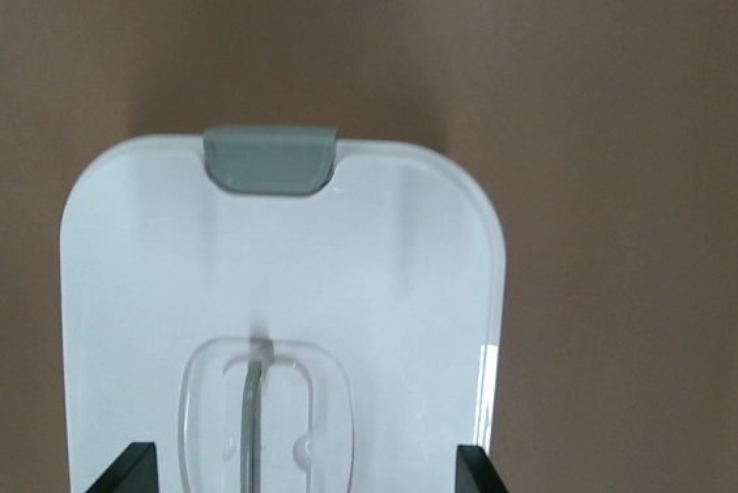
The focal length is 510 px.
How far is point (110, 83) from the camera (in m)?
0.40
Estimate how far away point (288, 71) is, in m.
0.39
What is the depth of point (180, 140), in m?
0.25
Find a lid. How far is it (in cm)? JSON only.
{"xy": [284, 294], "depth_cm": 26.1}
